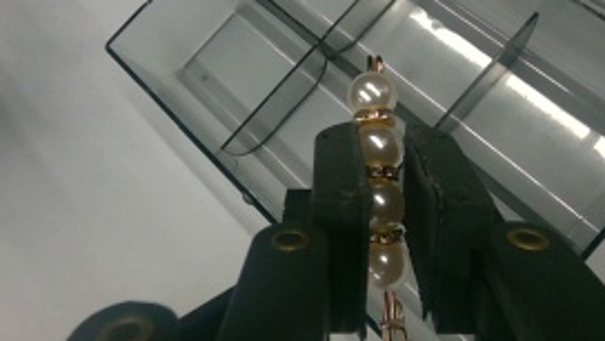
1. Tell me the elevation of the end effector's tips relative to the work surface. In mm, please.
86 millimetres
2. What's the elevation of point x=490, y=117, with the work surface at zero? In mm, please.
0 millimetres
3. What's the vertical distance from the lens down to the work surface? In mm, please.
194 millimetres
